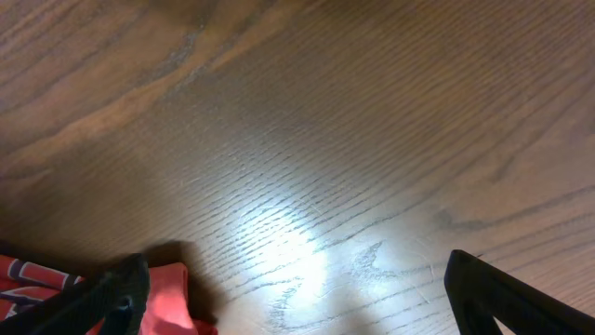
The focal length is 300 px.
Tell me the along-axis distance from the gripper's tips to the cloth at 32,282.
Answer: 11.3 cm.
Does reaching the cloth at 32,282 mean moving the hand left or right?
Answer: Left.
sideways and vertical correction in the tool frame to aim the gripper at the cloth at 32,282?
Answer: Left 21.9 cm, then down 12.0 cm.
